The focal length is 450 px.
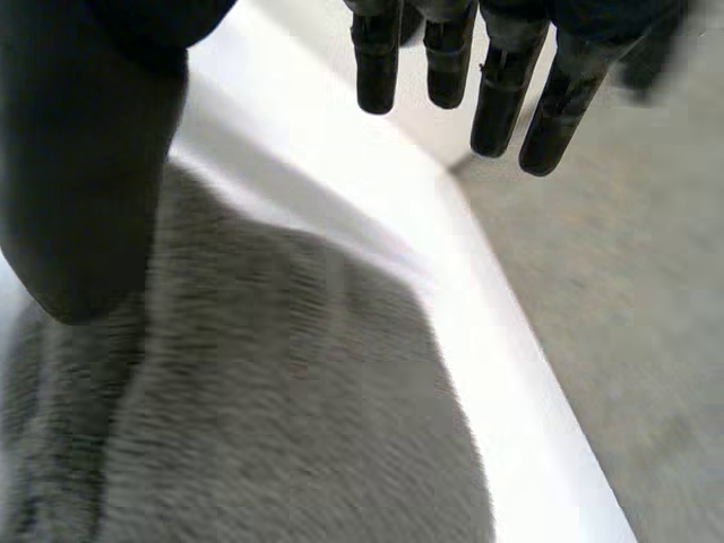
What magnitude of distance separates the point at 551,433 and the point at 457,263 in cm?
24.1

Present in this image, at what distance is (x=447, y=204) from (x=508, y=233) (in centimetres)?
14.5

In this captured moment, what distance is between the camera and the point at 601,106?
770 millimetres

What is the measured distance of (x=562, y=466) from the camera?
1.630ft

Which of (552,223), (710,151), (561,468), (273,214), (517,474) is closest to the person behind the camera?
(273,214)

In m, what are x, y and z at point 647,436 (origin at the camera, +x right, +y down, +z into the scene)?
(0.383, 0.223, 0.584)

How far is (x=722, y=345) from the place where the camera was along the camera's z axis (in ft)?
1.841

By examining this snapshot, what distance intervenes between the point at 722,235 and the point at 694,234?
3.1 centimetres

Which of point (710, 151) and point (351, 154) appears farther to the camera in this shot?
point (710, 151)

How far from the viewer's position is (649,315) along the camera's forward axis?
0.625m

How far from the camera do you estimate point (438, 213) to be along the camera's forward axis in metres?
0.679

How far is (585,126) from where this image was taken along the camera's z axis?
77.8 cm

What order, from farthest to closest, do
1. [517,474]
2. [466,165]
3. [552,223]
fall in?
[466,165] → [552,223] → [517,474]

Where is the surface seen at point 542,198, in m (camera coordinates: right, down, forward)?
(0.328, -0.123, 0.792)

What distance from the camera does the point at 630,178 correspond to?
27.59 inches

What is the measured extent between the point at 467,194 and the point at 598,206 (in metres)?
0.253

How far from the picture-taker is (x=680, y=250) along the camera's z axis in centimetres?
62.5

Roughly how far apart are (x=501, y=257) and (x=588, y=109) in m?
0.302

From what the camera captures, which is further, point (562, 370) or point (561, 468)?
point (562, 370)

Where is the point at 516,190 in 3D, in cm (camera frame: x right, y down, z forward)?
(29.6, -14.4, 83.2)

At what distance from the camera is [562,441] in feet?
1.787

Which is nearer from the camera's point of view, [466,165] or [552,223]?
[552,223]

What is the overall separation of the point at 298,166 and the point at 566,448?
0.459 metres
